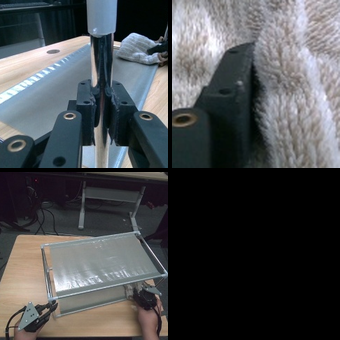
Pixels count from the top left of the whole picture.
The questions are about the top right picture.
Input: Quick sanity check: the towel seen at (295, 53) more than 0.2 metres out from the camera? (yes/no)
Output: No
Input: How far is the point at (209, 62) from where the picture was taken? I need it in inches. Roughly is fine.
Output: 4 inches
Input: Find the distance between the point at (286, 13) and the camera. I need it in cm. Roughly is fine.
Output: 9 centimetres
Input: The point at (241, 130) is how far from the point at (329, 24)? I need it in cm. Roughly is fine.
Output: 4 centimetres
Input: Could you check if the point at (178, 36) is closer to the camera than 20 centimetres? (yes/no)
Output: Yes
